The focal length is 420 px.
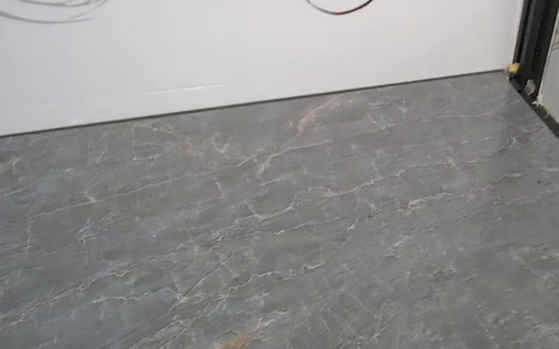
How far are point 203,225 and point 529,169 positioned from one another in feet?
0.876

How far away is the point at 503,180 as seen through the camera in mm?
316

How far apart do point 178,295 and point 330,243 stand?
0.344ft

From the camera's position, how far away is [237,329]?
0.268 meters

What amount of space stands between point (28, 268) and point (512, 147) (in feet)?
1.265

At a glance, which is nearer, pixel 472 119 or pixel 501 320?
pixel 501 320

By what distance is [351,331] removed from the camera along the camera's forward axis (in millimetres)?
247

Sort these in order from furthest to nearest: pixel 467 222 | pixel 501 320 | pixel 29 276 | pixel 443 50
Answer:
pixel 443 50, pixel 29 276, pixel 467 222, pixel 501 320

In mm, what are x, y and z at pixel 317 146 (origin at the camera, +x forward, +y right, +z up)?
(401, 38, 23)

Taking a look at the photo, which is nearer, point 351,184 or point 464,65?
point 351,184

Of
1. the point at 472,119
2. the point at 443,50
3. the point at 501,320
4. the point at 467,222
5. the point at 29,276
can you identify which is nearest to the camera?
the point at 501,320

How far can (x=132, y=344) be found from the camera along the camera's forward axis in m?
0.278

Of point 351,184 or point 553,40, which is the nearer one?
point 351,184

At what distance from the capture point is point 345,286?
10.75 inches

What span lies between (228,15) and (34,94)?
0.216m

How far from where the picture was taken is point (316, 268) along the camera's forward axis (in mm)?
291

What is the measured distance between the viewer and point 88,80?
52.1 centimetres

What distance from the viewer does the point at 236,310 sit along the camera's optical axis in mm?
280

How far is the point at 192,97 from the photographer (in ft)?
1.714

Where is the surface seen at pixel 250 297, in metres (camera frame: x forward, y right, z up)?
(0.285, -0.017, -0.076)

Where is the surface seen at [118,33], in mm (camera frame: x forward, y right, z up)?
(493, -147, 126)

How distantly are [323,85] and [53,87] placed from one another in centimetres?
27.5

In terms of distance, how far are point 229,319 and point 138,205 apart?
0.478 feet
